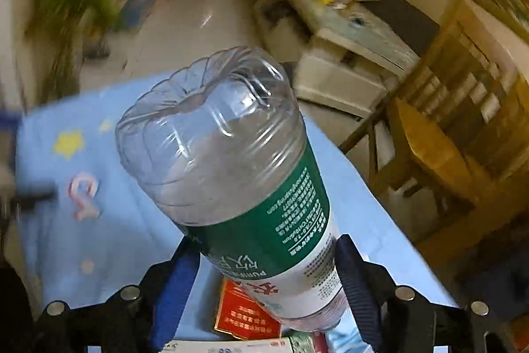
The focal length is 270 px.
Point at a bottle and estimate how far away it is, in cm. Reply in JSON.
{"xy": [214, 144], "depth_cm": 6.9}
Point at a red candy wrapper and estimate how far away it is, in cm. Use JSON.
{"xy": [241, 318], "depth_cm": 21.8}
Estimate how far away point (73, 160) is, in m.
0.26
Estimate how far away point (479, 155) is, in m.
1.07
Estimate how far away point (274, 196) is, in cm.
7.8
